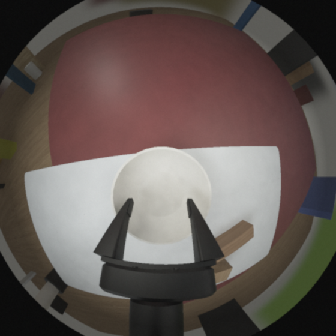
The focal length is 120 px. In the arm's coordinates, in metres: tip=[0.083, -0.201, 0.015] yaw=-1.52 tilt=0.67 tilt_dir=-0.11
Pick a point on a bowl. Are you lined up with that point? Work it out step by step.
Bowl: pixel (160, 194)
Spot straight below the gripper: (158, 196)
Gap right in the picture ≈ 0.004 m
Gap up in the picture ≈ 0.004 m
Picture right, in the arm's axes = (cos(yaw), sin(yaw)) = (cos(-1.52), sin(-1.52)) = (0.051, -0.999)
Picture up, in the arm's axes = (-sin(yaw), cos(yaw)) = (0.999, 0.051)
Move = gap right * picture right + gap up * picture up = 0.004 * (0.051, -0.999) + 0.004 * (0.999, 0.051) = (0.004, -0.004) m
Target = tip + move = (0.083, -0.201) + (0.004, -0.004) = (0.087, -0.205) m
Length of the move = sqrt(0.004^2 + (-0.004)^2) = 0.006 m
Lined up (within 0.02 m)? 0.006 < 0.02, so yes
